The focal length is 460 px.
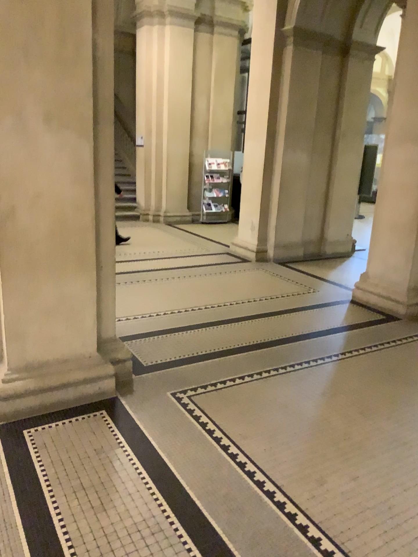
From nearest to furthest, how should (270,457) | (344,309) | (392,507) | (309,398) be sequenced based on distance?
(392,507) → (270,457) → (309,398) → (344,309)

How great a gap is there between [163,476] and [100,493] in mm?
312

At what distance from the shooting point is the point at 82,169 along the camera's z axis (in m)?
2.66

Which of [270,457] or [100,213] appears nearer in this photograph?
[270,457]

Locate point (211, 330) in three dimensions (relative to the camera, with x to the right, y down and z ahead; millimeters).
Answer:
(28, 533, 4215)

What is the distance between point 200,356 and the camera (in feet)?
12.1

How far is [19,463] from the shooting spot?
2.32 m

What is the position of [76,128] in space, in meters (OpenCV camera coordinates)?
(-0.74, -0.81, 2.59)

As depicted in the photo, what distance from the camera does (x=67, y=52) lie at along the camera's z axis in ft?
8.13

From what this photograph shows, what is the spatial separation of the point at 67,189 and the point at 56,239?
0.30m

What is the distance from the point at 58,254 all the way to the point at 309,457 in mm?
1815

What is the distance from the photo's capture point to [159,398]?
3027mm

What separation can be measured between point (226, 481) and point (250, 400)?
2.70 feet

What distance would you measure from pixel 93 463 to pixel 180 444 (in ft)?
1.56

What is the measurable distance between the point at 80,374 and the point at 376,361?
233 centimetres

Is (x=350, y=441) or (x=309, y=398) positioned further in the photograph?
(x=309, y=398)

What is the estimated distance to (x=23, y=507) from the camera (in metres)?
2.06

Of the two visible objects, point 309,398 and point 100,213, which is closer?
point 100,213

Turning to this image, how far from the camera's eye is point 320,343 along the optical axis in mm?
4027

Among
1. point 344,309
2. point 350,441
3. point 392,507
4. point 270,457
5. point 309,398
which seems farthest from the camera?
point 344,309

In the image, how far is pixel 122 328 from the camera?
414 centimetres

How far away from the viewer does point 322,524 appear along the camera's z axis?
2.06 meters

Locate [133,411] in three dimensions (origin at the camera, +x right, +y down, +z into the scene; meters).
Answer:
(-0.47, 0.86, 2.85)
